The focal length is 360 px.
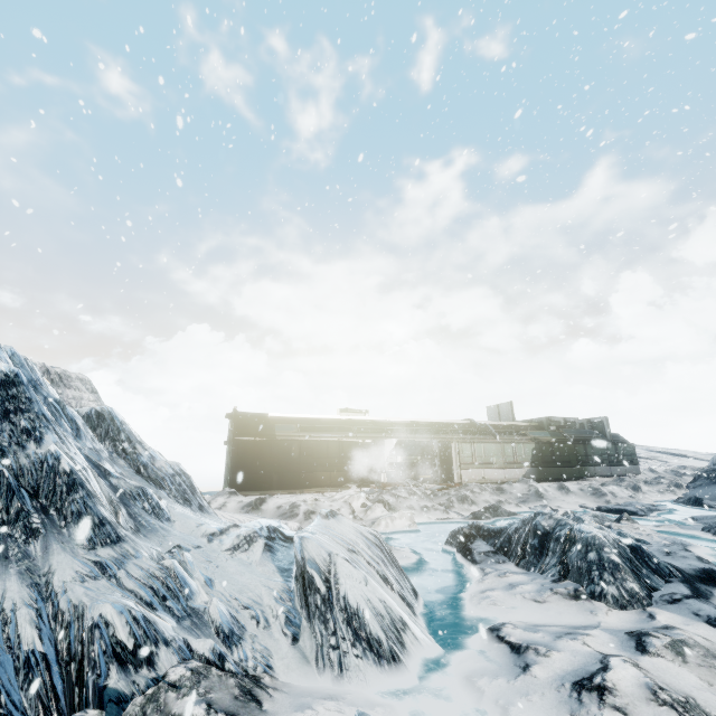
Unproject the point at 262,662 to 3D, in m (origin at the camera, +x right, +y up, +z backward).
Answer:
(-1.15, -3.65, -4.29)

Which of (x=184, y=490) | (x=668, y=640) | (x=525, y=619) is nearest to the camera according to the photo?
(x=668, y=640)

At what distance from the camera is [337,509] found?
47.0 feet

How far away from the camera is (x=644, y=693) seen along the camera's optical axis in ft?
11.5

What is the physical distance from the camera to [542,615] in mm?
5820

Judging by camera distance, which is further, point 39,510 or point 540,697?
point 39,510

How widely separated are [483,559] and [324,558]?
533 centimetres

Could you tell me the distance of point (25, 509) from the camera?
15.1 ft

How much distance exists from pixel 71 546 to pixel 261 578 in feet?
8.52

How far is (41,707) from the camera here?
3.19m

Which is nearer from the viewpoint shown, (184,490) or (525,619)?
(525,619)

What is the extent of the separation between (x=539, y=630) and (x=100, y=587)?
567cm

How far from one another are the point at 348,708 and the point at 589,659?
2800mm

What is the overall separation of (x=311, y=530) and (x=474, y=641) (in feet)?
9.43

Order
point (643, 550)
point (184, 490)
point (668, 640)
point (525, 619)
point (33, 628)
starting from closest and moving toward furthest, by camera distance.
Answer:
point (33, 628)
point (668, 640)
point (525, 619)
point (643, 550)
point (184, 490)

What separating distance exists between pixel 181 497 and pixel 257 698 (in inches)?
223

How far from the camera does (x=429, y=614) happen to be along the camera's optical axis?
6359mm

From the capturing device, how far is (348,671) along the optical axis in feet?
13.8

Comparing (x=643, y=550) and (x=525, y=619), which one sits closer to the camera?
(x=525, y=619)

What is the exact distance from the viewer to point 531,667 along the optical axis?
13.6 feet

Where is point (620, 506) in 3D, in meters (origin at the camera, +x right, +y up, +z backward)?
(12.40, -7.01, -16.92)

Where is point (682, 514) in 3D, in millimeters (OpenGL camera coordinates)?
(15943, -7656, -17562)

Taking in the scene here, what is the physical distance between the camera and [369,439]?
22281 mm
